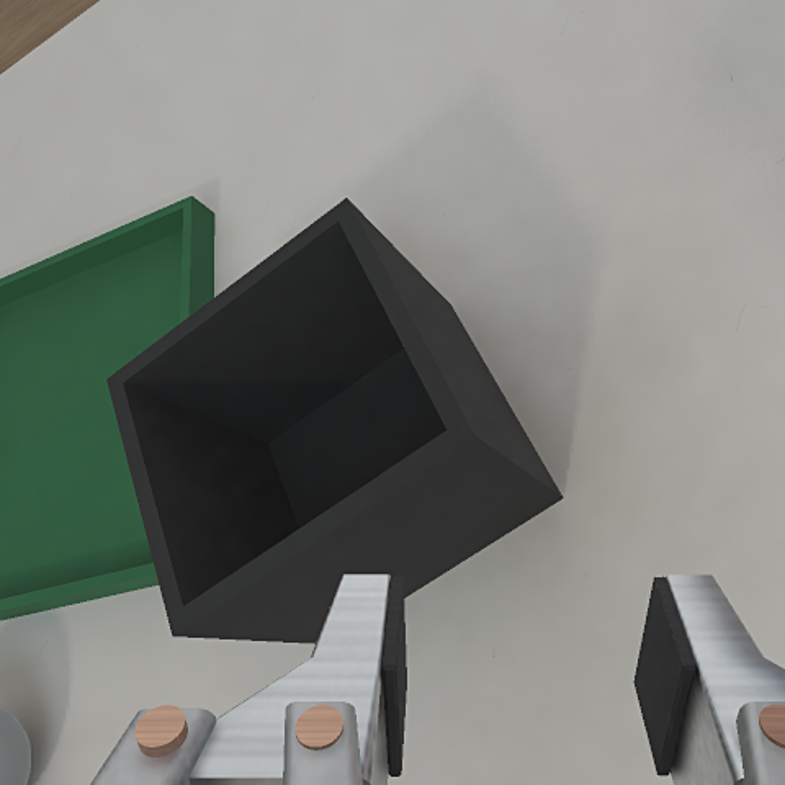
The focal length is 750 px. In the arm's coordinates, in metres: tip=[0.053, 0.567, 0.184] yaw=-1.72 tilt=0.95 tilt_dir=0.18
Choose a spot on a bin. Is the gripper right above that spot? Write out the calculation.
Bin: at (314, 430)
Where the gripper would land if lowered vertically: (687, 652)
Offset right in the image ≈ -0.143 m
Offset up in the image ≈ 0.089 m
Image right, in the arm's axes = (cos(yaw), sin(yaw)) = (cos(-1.72), sin(-1.72)) = (-0.149, -0.989)
Image up, in the arm's axes = (-sin(yaw), cos(yaw)) = (0.989, -0.149)
Move = offset right · image right + offset up · image up = -0.143 · (-0.149, -0.989) + 0.089 · (0.989, -0.149) = (0.109, 0.128) m
New position = tip + move = (0.053, 0.567) + (0.109, 0.128) = (0.162, 0.695) m
Length of the move = √(0.109² + 0.128²) = 0.168 m
Lined up (within 0.02 m)? 0.168 ≥ 0.02, so no
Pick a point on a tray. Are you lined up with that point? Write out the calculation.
Tray: at (54, 421)
Where the gripper would land if lowered vertically: (687, 652)
Offset right in the image ≈ -0.302 m
Offset up in the image ≈ 0.113 m
Image right, in the arm's axes = (cos(yaw), sin(yaw)) = (cos(-1.72), sin(-1.72)) = (-0.149, -0.989)
Image up, in the arm's axes = (-sin(yaw), cos(yaw)) = (0.989, -0.149)
Move = offset right · image right + offset up · image up = -0.302 · (-0.149, -0.989) + 0.113 · (0.989, -0.149) = (0.157, 0.282) m
New position = tip + move = (0.053, 0.567) + (0.157, 0.282) = (0.210, 0.849) m
Length of the move = √(0.157² + 0.282²) = 0.323 m
Lined up (within 0.02 m)? 0.323 ≥ 0.02, so no
